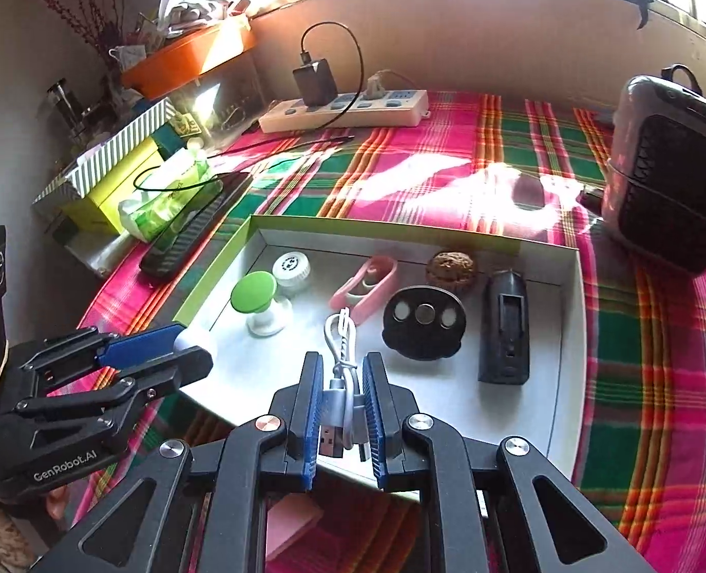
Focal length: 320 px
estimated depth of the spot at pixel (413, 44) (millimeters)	388
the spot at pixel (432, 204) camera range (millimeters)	251
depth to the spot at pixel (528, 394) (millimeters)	146
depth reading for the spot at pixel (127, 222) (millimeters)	327
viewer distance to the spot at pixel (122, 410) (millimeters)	99
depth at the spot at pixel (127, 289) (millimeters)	298
